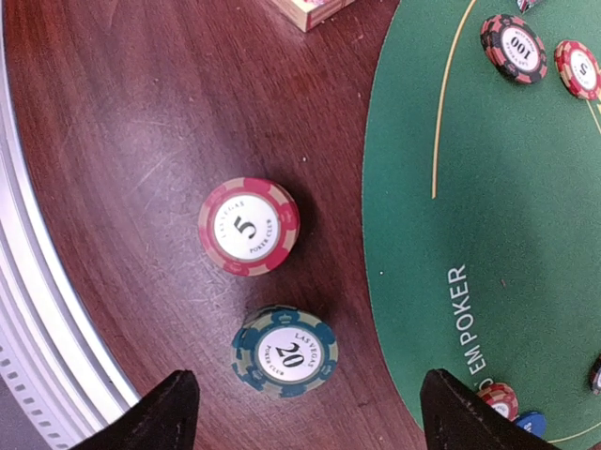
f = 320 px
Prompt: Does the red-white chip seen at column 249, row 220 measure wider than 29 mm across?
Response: yep

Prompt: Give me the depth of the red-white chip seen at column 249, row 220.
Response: The estimated depth of the red-white chip seen at column 249, row 220 from the camera is 5 in.

